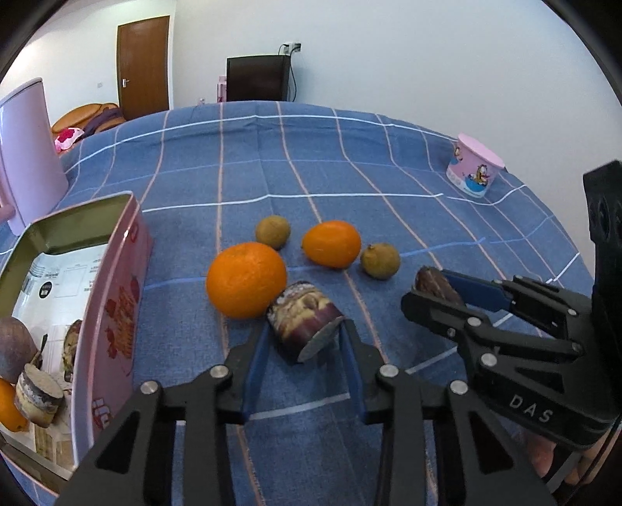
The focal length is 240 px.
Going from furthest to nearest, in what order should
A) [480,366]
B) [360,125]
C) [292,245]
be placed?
[360,125]
[292,245]
[480,366]

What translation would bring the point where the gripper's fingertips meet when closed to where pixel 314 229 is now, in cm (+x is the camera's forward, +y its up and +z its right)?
(3.1, 6.0, 0.7)

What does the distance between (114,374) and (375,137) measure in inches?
16.58

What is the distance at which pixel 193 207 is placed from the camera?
0.660ft

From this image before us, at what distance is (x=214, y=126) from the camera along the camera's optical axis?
0.278 meters

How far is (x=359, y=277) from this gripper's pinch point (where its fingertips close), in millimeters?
62

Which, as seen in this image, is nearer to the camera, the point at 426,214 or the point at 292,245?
the point at 292,245

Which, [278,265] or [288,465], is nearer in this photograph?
[288,465]

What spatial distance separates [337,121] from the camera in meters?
0.318

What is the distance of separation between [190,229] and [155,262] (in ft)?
0.138

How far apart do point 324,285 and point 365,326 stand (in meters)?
0.039

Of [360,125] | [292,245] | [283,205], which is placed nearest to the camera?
[292,245]

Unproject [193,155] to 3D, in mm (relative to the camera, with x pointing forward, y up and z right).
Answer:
(268, 148, -149)

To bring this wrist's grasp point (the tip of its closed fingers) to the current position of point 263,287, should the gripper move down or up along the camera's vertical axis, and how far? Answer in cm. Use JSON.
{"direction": "up", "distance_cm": 2.4}

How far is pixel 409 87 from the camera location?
0.816 m

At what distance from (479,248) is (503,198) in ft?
0.782

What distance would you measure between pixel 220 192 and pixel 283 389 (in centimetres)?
19.1

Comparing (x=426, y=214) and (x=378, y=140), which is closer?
(x=426, y=214)

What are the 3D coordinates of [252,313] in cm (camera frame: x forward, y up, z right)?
(11.6, -2.4, -2.6)

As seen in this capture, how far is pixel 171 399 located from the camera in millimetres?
63

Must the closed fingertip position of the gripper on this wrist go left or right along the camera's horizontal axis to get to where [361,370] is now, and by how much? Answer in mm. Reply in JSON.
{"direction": "right", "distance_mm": 21}

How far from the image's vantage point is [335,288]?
0.525 ft

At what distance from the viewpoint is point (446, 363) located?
0.415 ft

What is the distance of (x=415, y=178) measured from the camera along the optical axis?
0.312 meters

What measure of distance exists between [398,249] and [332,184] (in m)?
0.111

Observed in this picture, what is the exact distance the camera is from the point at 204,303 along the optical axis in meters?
0.138

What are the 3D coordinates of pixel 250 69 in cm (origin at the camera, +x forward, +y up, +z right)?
(124.6, 141.1, -38.6)
